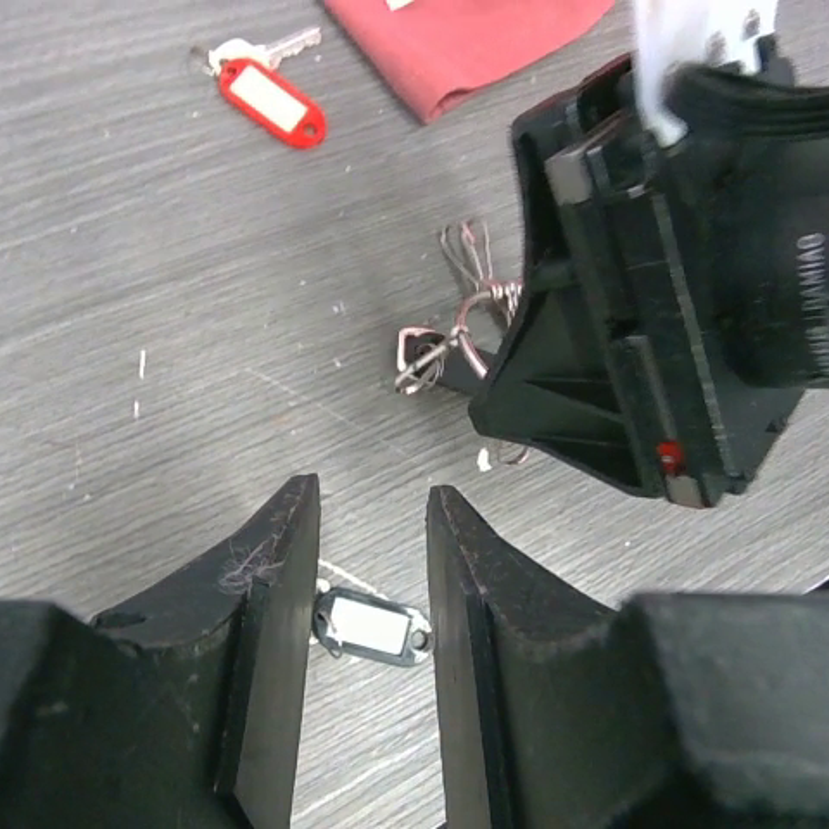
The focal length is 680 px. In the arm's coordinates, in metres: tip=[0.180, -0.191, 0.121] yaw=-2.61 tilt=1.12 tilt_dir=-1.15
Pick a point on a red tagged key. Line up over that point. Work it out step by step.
Red tagged key: at (251, 87)
Where the gripper would land: (303, 526)
Offset right in the image: about -0.029 m
Offset up in the image: about 0.177 m
Image right, in the arm's axes = (cos(yaw), sin(yaw)) = (cos(-2.61), sin(-2.61)) = (-0.862, -0.507)
Image up, in the arm's axes = (-sin(yaw), cos(yaw)) = (0.507, -0.862)
Move = offset right * image right + offset up * image up = -0.029 * (-0.862, -0.507) + 0.177 * (0.507, -0.862) = (0.115, -0.138) m
New position = tip + move = (0.180, -0.191) + (0.115, -0.138) = (0.295, -0.329) m
Length of the move = sqrt(0.115^2 + (-0.138)^2) = 0.180 m
Lined up before the move (within 0.02 m)? 0.180 >= 0.02, so no
